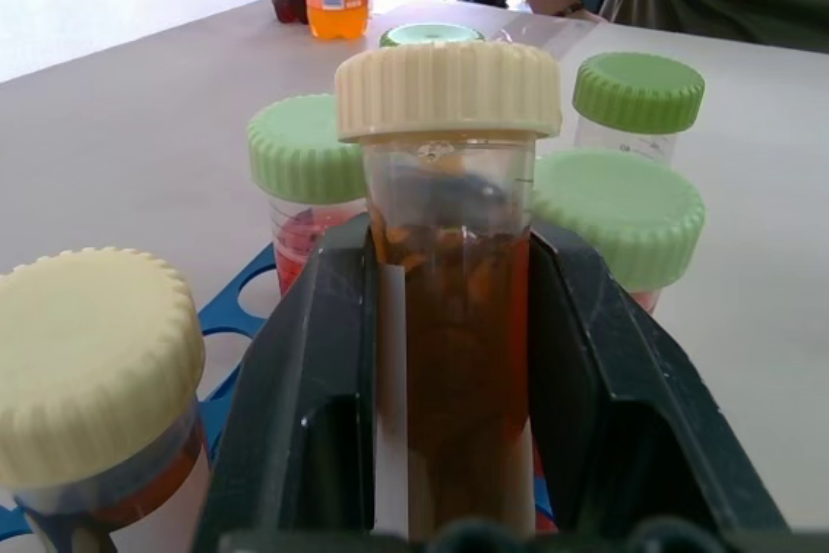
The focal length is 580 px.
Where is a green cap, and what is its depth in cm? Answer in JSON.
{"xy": [630, 205], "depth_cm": 12.6}
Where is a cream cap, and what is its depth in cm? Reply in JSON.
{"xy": [65, 363], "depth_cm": 8.6}
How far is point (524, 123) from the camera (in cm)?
7.5
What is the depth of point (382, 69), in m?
0.075
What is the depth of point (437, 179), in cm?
7.5
